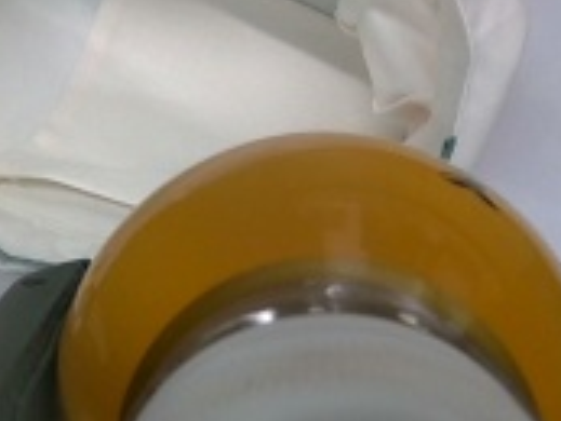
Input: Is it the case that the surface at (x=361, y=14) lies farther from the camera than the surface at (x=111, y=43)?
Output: no
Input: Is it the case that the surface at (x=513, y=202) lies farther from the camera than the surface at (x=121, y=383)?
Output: yes
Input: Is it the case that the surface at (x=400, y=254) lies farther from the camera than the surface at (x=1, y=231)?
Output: no
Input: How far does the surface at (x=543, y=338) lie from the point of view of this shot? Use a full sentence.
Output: The estimated depth of the surface at (x=543, y=338) from the camera is 7.7cm.
